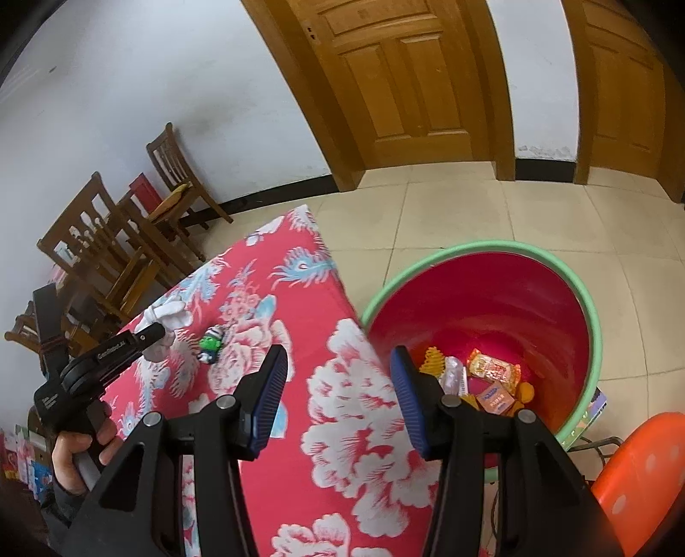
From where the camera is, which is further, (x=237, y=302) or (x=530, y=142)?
(x=530, y=142)

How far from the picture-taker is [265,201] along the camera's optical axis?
5.673ft

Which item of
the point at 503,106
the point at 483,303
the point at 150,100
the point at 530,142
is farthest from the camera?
the point at 150,100

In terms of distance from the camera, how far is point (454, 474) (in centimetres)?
4.7

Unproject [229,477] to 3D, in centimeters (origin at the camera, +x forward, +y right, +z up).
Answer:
(4.7, -2.7, -4.7)

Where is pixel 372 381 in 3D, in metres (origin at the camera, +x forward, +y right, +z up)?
(0.194, 0.025, -0.076)

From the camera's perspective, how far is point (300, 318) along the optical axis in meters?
0.26

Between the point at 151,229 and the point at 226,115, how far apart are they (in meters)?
0.79

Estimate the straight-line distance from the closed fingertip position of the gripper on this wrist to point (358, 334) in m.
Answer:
0.10

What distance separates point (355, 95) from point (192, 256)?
5.036 ft

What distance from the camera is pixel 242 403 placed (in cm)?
7.7

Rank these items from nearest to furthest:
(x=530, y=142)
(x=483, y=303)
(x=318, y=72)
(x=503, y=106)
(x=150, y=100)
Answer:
1. (x=483, y=303)
2. (x=503, y=106)
3. (x=530, y=142)
4. (x=318, y=72)
5. (x=150, y=100)

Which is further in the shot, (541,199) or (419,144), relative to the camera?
(419,144)

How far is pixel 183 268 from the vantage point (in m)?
1.38

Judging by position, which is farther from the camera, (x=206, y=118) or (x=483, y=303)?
(x=206, y=118)

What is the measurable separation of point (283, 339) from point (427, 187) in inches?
48.20

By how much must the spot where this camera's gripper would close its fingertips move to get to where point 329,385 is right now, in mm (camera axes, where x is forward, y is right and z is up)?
(76, -10, -47)

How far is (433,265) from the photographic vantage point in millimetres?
290

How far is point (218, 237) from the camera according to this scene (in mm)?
1792

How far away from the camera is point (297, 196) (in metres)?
1.62

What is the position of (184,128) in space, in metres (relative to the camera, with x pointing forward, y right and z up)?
(1.317, -1.054, 1.048)

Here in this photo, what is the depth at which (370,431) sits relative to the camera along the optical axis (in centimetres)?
16.9

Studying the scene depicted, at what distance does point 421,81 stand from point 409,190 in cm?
59.8

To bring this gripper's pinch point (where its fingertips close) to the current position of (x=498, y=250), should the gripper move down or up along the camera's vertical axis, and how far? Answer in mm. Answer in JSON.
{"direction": "up", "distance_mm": 74}

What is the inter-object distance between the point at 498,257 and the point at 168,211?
180.2 centimetres

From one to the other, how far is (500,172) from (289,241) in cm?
119.1

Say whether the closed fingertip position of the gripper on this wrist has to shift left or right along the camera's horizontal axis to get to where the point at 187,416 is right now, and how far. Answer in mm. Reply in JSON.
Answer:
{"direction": "left", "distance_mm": 53}
